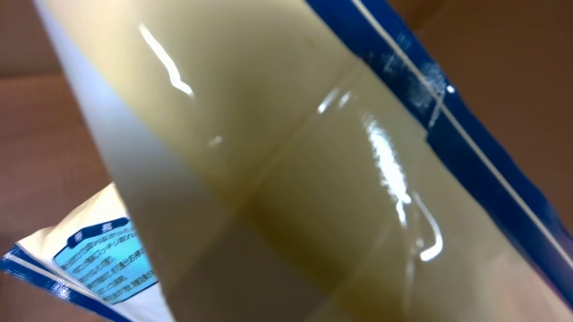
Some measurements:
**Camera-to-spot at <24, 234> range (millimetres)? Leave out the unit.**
372

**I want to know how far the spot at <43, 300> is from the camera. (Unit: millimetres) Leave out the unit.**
356

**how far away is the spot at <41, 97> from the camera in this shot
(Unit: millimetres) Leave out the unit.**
439

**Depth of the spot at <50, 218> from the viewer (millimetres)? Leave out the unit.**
389

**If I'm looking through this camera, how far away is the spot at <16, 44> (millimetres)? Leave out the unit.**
413

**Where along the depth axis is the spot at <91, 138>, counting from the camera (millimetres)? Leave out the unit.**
446

